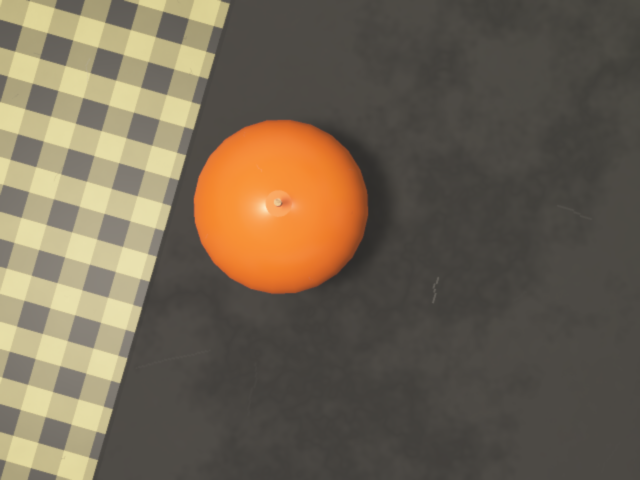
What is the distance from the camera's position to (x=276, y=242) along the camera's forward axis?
1.368ft

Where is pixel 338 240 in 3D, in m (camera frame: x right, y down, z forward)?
(0.006, 0.000, 0.424)

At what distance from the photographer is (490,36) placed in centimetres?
47.4

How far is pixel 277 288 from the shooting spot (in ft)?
1.42

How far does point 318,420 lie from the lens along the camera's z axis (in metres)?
0.47

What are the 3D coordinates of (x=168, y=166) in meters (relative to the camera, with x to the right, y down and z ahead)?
(-0.137, -0.066, 1.113)

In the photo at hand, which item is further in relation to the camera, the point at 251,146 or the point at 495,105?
the point at 495,105

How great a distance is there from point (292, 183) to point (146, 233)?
71.1 cm

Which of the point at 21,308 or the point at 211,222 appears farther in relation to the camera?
the point at 21,308

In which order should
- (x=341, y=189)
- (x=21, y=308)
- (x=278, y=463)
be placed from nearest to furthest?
(x=341, y=189)
(x=278, y=463)
(x=21, y=308)

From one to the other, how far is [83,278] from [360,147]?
68.1 centimetres

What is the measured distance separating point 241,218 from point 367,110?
0.08 m

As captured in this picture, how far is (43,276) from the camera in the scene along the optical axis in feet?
3.65

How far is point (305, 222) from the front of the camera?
41.7 centimetres

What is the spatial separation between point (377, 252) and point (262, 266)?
0.07m

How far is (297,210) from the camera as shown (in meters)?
0.42

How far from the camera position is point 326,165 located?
0.42m

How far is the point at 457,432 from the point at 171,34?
0.72m

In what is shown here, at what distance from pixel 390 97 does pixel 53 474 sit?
0.74 meters

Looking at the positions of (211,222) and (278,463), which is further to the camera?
(278,463)

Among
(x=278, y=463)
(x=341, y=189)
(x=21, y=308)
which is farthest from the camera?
(x=21, y=308)

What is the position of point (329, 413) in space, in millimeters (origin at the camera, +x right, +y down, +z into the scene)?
(4, 66, 472)

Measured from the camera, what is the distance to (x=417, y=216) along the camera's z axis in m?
0.47
